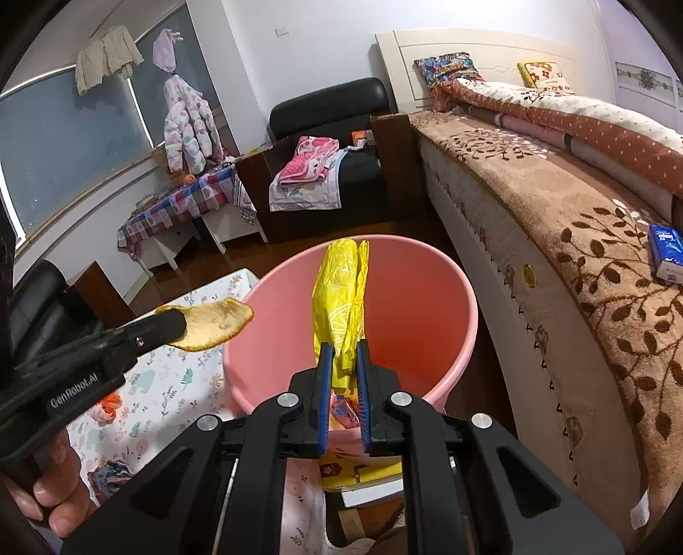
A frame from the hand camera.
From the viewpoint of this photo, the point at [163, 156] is 1.4 m away.
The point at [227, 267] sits 1.5 m from the camera.
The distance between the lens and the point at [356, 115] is 1.4 m.
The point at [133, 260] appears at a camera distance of 1.7 m.
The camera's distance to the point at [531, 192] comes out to 0.3 m.
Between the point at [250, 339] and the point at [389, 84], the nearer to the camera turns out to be the point at [250, 339].
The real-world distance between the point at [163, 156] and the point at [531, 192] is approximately 2.0 m.
